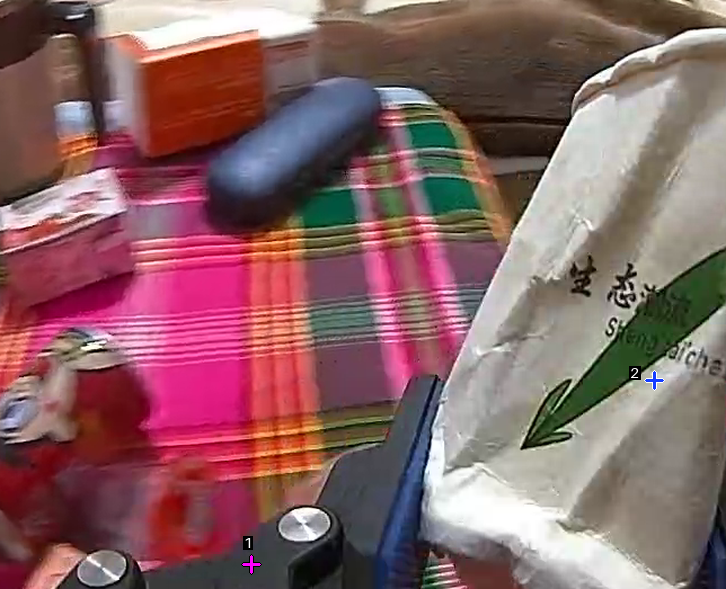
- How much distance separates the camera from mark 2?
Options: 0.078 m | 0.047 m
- 0.078 m
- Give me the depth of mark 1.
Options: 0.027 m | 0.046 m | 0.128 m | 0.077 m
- 0.077 m
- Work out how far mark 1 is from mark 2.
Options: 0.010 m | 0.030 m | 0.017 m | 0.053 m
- 0.053 m
